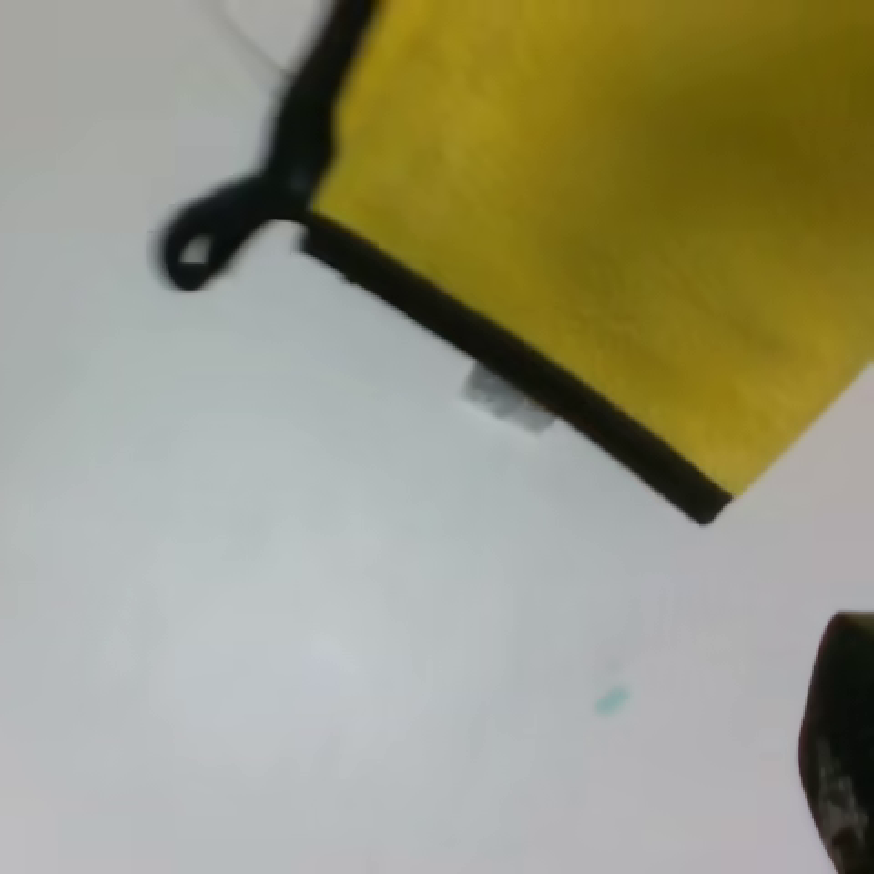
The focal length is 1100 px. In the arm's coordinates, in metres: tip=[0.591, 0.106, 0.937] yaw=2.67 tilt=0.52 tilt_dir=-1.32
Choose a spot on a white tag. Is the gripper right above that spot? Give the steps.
White tag: at (505, 397)
Spot straight below the gripper: (557, 536)
Error right in the image ≈ -0.014 m
Error up in the image ≈ 0.039 m
Image right, in the arm's axes = (cos(yaw), sin(yaw)) = (cos(2.67), sin(2.67)) = (-0.891, 0.454)
Image up, in the arm's axes = (-sin(yaw), cos(yaw)) = (-0.454, -0.891)
Move = error right · image right + error up · image up = -0.014 · (-0.891, 0.454) + 0.039 · (-0.454, -0.891) = (-0.005, -0.041) m
Goal = tip + move = (0.591, 0.106) + (-0.005, -0.041) = (0.586, 0.065) m
Distance to move = √((-0.005)² + (-0.041)²) = 0.041 m
Lined up (within 0.02 m)? 0.041 ≥ 0.02, so no
